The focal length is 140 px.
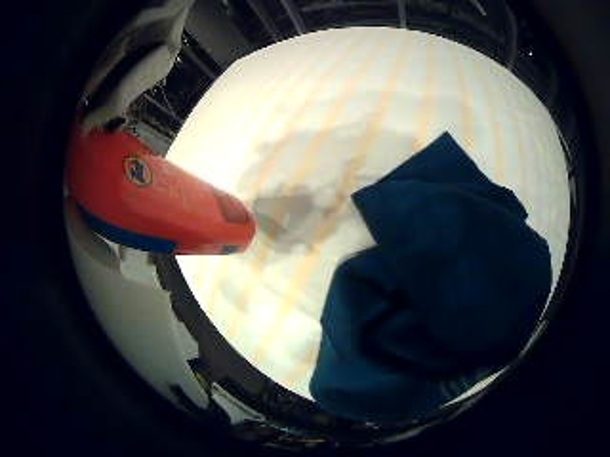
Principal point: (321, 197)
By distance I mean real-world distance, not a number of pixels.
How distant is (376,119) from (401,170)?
91 millimetres

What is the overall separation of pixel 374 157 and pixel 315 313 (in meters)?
0.202

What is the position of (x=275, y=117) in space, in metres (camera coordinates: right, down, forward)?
(-0.095, -0.144, 0.263)

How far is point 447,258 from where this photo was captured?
0.253 ft

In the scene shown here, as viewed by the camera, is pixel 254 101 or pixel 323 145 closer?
pixel 323 145

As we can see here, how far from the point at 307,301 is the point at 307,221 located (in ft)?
0.320

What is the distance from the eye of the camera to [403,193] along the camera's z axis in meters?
0.111

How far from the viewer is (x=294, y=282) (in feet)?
0.506

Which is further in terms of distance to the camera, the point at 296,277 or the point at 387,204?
the point at 296,277

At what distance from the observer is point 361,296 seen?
0.108 metres

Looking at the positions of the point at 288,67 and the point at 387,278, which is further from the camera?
the point at 288,67

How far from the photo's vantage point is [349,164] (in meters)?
0.180

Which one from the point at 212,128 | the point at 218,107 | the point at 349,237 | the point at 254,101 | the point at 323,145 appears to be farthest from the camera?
the point at 218,107

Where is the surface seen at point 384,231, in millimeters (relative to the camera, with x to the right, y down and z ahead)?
(52, 36, 115)

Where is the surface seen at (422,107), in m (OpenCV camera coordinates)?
(0.150, -0.124, 0.173)

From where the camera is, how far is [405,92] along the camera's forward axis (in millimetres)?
190

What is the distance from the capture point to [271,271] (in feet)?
0.550

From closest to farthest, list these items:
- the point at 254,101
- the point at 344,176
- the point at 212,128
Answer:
1. the point at 344,176
2. the point at 254,101
3. the point at 212,128

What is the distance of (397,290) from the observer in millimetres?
107

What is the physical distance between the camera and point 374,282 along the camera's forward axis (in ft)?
0.385

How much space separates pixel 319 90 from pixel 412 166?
8.88 inches

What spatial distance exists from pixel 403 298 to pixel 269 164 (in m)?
0.245

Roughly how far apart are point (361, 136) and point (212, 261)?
33.3 centimetres
